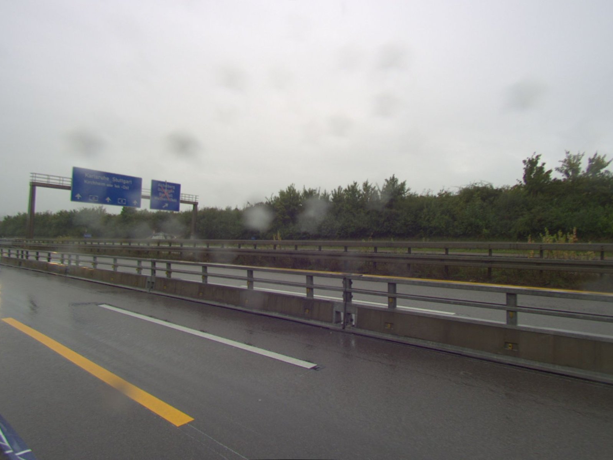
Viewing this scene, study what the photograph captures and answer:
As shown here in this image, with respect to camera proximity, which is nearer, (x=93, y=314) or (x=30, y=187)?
(x=30, y=187)

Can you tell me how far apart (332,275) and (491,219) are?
87.5ft

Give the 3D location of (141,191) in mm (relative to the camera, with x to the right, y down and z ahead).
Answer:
(-23677, -5298, 54134)

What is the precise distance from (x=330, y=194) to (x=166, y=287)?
1674 inches

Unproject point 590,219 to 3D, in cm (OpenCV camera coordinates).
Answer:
(2215, -80, 3055)

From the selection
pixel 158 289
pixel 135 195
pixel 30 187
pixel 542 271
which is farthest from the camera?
pixel 135 195

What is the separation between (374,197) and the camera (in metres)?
44.8

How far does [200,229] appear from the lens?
200 ft

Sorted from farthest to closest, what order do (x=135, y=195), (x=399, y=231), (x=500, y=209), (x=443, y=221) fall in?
(x=135, y=195)
(x=399, y=231)
(x=443, y=221)
(x=500, y=209)

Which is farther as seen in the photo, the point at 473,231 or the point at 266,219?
the point at 266,219

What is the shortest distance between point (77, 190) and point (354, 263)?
4512 cm

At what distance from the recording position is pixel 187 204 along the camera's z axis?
6110 centimetres

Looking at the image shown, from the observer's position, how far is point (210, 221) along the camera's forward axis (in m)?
61.9

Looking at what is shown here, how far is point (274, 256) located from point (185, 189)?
46295 mm

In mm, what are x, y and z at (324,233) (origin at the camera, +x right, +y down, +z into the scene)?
(2221, 405, 46738)

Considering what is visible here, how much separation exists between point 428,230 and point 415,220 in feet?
5.67

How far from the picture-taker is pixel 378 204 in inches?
1736

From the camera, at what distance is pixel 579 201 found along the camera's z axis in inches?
1254

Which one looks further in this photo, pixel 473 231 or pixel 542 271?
pixel 473 231

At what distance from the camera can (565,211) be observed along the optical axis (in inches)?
1263

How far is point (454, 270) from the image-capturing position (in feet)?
41.0

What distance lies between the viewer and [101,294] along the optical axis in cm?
1091

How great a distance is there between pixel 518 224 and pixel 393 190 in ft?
44.0
